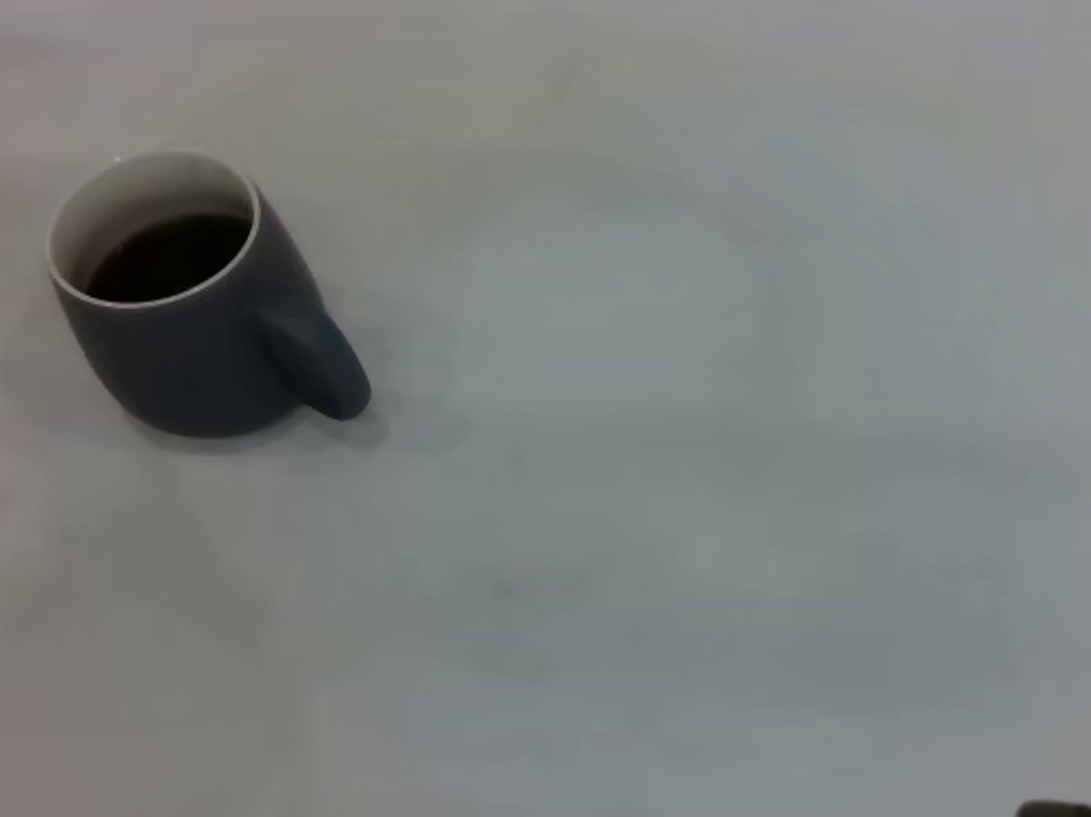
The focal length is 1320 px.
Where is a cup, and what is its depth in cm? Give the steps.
Position in the image: (190, 324)
Opposite edges: (91, 368), (299, 254)
Apparent span = √((299 - 91)² + (368 - 254)²) = 237 px
Real span ≈ 9.5 cm
Distance from the camera = focal length · real span / apparent span = 1320 · 9.5 / 237 = 52.9 cm
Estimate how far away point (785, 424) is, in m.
0.571
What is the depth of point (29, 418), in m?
0.570
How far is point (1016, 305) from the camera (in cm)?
60.4
